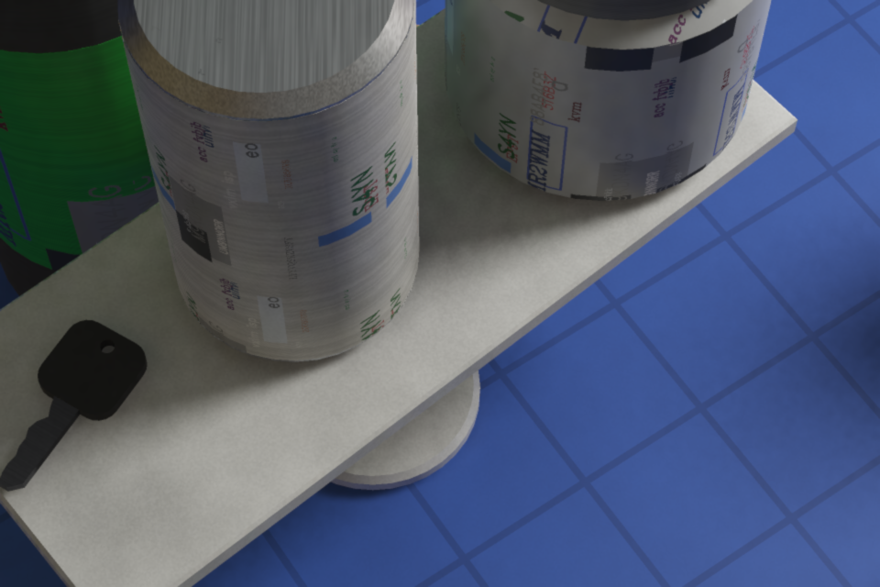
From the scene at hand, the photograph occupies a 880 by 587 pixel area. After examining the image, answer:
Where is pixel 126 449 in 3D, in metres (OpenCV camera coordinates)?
(-0.081, 0.040, 0.534)

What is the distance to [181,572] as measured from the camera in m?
0.52

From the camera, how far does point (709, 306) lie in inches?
26.13

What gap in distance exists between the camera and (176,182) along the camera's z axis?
482 millimetres

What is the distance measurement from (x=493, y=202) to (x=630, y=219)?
0.124 ft

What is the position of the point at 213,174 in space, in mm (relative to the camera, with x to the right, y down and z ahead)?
(-51, -27, 467)

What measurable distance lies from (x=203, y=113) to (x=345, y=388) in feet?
0.39

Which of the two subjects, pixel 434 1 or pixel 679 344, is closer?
pixel 679 344

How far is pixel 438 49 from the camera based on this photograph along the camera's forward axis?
1.955ft

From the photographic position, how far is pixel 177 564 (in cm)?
51.9

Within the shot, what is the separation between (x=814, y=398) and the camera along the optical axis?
648mm

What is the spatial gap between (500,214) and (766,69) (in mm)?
178

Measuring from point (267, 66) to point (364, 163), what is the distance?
39 millimetres

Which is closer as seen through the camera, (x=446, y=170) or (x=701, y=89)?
(x=701, y=89)

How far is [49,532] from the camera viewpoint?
1.716ft

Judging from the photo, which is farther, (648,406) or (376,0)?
(648,406)

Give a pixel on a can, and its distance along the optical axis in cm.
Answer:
(282, 163), 45.8 cm

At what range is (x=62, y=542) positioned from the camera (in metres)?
0.52
